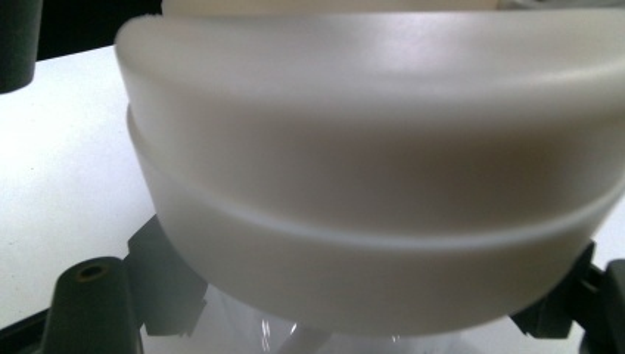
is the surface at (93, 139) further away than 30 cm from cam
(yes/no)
No.
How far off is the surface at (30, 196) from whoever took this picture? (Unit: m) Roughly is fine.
0.18 m.
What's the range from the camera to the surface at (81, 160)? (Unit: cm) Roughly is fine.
21 cm.
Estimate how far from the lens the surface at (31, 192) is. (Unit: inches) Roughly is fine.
7 in.
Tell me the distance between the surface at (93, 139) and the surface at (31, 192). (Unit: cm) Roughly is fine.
6 cm.
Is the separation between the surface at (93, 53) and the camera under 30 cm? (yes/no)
No.
